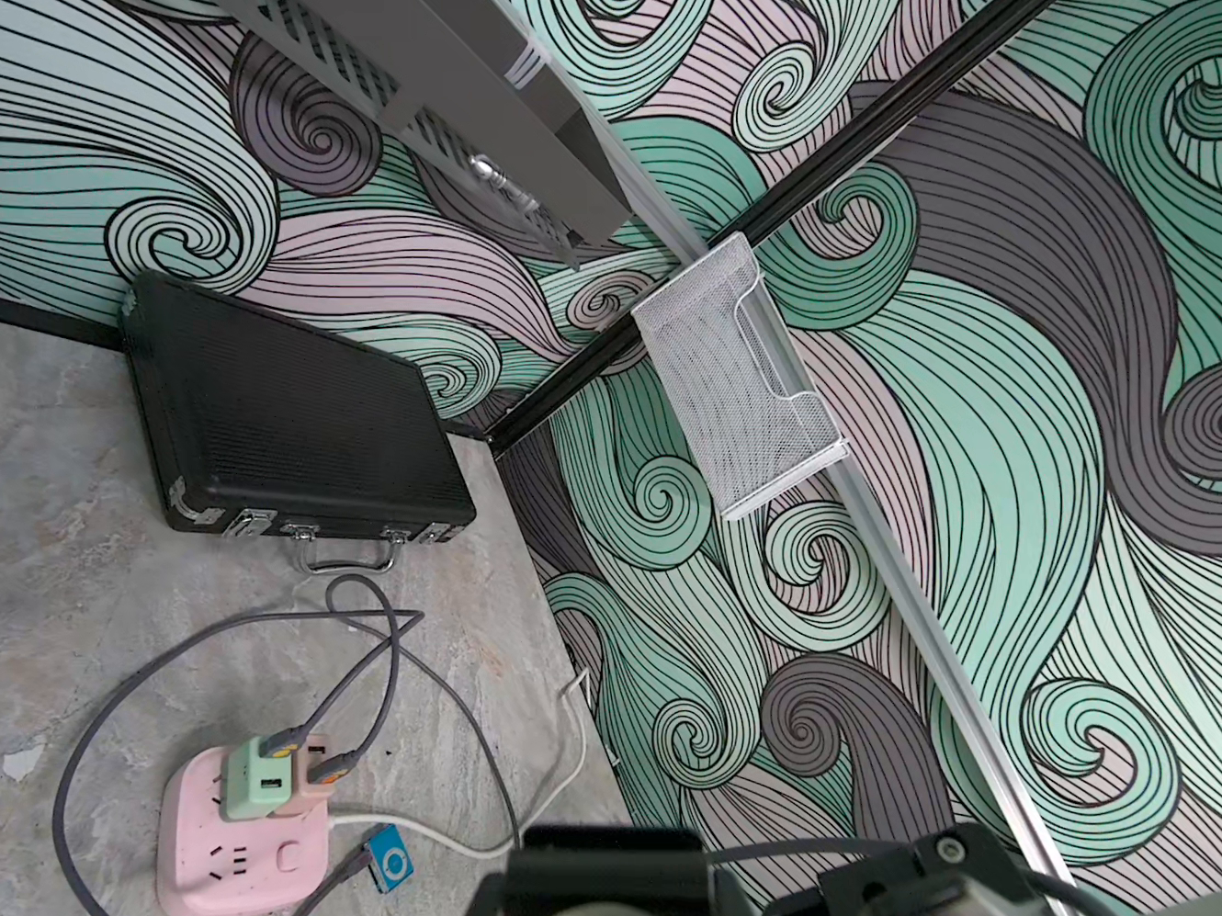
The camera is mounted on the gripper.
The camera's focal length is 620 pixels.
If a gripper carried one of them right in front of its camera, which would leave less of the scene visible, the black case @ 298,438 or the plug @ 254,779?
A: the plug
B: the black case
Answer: B
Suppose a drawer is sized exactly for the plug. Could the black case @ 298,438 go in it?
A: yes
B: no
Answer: B
